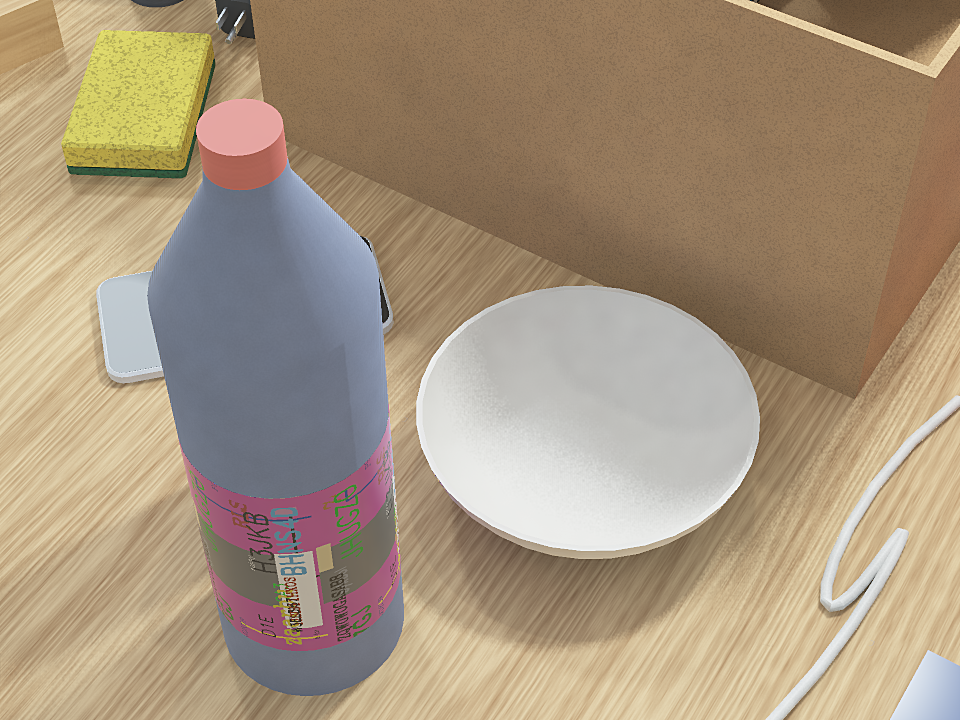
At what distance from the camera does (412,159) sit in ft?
3.216

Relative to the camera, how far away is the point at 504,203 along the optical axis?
3.145 ft

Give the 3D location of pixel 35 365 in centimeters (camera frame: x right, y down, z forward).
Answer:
(-24.5, 0.3, 91.9)

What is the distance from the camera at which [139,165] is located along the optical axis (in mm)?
1011

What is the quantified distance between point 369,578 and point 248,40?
495 mm

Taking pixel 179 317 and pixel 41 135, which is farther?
pixel 41 135

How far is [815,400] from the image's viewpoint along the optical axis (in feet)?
2.948

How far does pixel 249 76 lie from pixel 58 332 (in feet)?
0.786

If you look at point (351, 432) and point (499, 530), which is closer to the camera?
point (351, 432)

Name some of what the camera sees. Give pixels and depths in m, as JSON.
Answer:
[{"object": "charger", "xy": [235, 19], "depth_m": 1.096}]

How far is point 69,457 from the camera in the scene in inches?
34.52

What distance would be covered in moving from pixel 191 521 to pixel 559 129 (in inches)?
11.12

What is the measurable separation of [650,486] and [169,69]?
0.421 m

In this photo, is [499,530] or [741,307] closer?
[499,530]

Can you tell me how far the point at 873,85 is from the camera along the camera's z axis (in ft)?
2.477

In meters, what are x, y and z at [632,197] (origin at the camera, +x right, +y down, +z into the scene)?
(0.082, -0.087, 0.894)

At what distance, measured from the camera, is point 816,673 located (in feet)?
2.565

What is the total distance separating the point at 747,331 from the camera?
91.2 cm
